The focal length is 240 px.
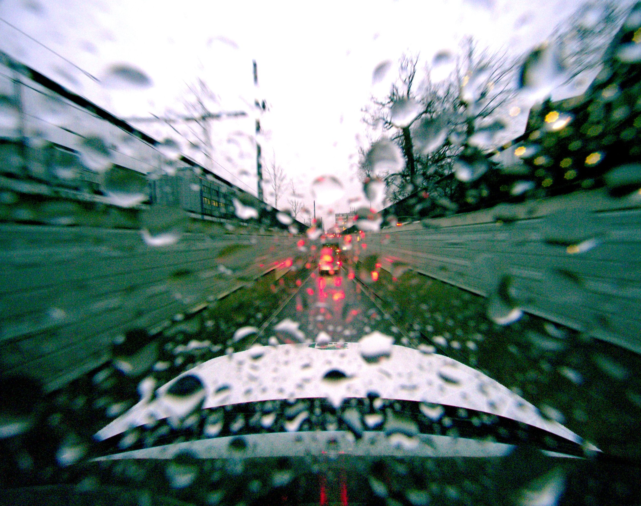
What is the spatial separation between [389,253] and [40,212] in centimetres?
1035

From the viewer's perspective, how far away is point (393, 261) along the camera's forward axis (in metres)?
10.1

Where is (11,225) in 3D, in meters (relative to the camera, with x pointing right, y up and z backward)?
(-2.13, 0.18, -1.63)

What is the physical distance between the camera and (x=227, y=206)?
573cm

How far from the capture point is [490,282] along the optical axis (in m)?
4.01

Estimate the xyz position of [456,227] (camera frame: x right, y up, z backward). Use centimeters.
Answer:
(278, 50, -505)

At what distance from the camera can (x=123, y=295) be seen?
8.12 feet

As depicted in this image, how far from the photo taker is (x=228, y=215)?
5679 millimetres

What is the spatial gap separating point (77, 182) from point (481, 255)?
5.53 m

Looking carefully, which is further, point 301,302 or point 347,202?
point 347,202

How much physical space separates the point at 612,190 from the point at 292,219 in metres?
14.4

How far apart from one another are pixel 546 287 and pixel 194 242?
16.2 ft

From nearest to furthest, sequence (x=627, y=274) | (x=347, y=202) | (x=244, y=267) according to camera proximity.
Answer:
1. (x=627, y=274)
2. (x=244, y=267)
3. (x=347, y=202)

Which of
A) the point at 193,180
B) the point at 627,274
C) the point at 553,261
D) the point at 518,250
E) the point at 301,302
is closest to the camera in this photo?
the point at 627,274

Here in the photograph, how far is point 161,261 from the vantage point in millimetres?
3075

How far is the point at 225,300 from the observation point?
15.9 ft

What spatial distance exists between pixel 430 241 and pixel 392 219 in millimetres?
4844

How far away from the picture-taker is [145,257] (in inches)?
109

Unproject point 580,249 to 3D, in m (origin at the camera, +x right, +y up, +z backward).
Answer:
(2.74, 0.02, -2.57)

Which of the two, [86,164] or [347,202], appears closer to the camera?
[86,164]

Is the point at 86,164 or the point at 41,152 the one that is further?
the point at 86,164

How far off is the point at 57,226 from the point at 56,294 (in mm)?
528

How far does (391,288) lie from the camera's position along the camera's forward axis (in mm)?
10304
